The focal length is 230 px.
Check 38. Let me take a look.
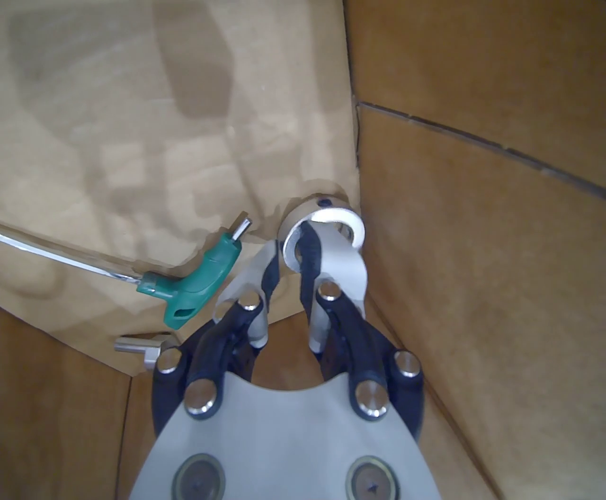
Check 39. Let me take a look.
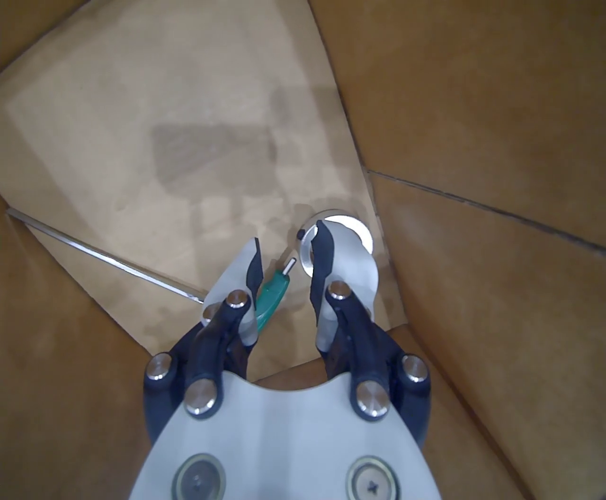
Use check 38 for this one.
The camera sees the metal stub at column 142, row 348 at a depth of 15.0 centimetres.
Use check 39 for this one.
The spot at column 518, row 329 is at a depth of 7.5 centimetres.
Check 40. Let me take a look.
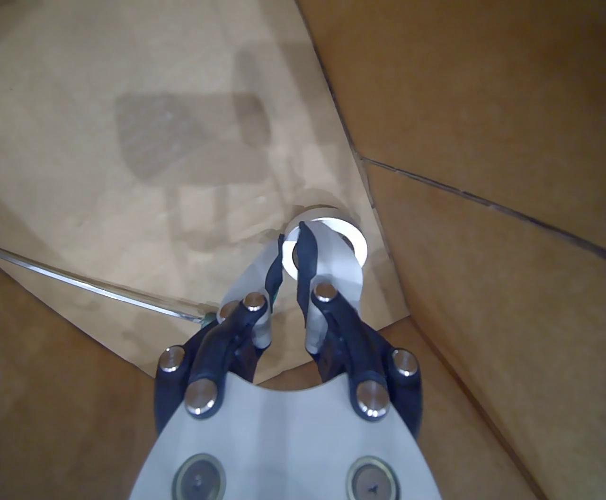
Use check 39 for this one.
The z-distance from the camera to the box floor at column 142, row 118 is 12.2 centimetres.
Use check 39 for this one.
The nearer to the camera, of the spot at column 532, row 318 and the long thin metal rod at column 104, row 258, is the spot at column 532, row 318.
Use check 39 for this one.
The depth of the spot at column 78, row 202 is 13.5 centimetres.
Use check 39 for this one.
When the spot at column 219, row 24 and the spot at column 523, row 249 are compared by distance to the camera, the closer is the spot at column 523, row 249.
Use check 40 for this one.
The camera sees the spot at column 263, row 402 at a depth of 5.7 centimetres.
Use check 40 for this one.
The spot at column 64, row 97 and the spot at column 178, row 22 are 6.1 centimetres apart.
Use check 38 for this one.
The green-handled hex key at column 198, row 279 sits 12.5 centimetres from the camera.
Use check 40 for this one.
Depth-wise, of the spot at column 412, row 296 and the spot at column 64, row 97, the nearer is the spot at column 64, row 97.
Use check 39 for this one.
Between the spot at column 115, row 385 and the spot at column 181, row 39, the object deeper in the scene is the spot at column 115, row 385.
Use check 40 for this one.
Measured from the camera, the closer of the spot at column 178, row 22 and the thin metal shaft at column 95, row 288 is the spot at column 178, row 22.
